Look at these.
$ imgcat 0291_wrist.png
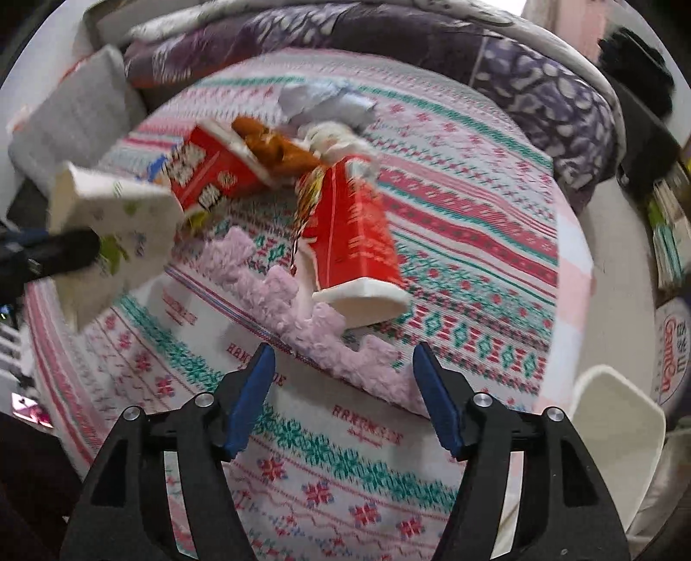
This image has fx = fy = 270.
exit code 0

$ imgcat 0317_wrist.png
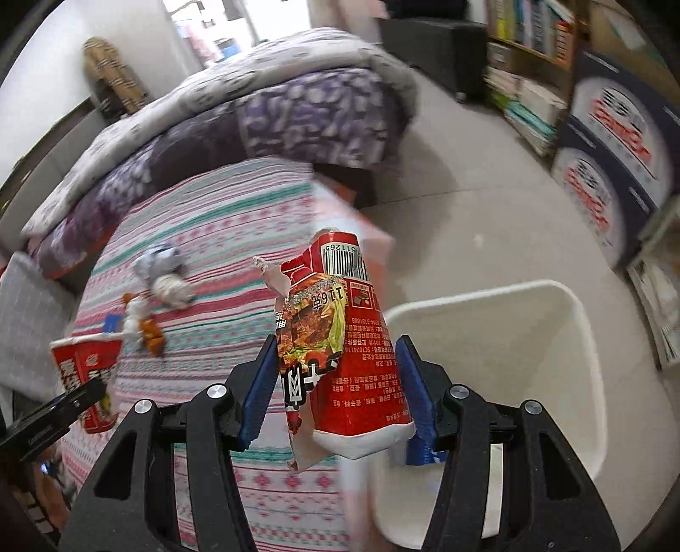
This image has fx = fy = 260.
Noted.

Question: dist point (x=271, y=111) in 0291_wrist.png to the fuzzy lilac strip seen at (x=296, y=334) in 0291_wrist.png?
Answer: 26.4 centimeters.

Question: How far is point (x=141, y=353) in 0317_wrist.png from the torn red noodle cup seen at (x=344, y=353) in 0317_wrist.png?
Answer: 33.4 centimeters.

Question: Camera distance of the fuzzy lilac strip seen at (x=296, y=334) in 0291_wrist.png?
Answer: 11.9 centimeters.

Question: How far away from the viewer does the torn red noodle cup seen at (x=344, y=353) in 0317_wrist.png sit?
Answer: 9.0 centimeters.

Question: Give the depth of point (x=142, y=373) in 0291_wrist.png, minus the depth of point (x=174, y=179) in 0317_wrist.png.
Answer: -33.8 centimeters.

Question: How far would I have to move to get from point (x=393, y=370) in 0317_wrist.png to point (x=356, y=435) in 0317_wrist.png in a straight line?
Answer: 3.0 centimeters.

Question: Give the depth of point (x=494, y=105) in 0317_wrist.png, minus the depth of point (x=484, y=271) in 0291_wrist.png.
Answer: 63.8 centimeters.

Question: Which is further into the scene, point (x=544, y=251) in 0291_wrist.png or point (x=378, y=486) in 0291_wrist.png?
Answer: Point (x=544, y=251) in 0291_wrist.png.

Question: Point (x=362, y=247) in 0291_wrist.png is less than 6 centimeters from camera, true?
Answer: No.

